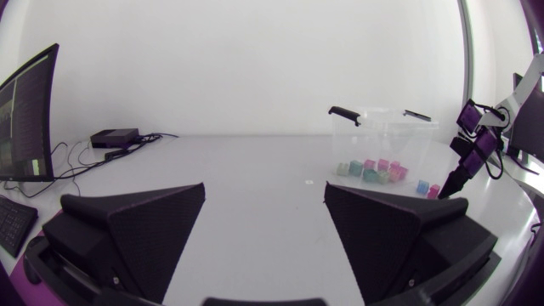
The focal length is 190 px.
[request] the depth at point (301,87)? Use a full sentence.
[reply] From the lens, point (301,87) is about 0.761 m away.
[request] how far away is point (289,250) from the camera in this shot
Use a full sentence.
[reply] Along the camera's viewing axis, point (289,250) is 0.261 m out.
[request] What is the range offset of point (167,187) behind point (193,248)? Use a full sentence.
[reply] The front-to-back separation from point (193,248) back to point (167,187) is 0.164 m.
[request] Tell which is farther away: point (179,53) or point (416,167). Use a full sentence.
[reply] For point (179,53) versus point (416,167), the deeper object is point (179,53).
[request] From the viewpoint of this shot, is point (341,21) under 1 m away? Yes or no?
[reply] Yes.
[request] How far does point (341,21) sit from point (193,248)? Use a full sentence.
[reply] A string stretched from point (193,248) to point (341,21) would measure 0.905 m.
